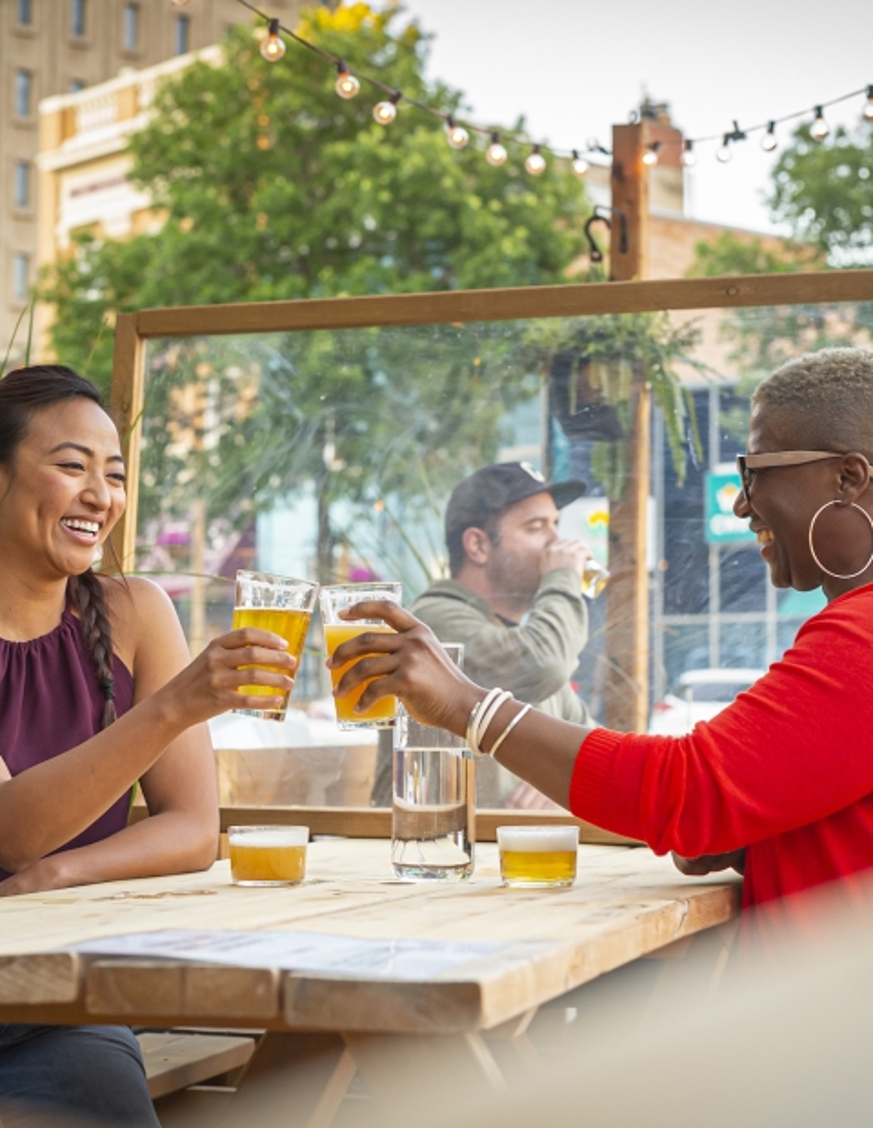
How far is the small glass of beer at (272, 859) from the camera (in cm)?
240.4
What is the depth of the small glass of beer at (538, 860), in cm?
233.8
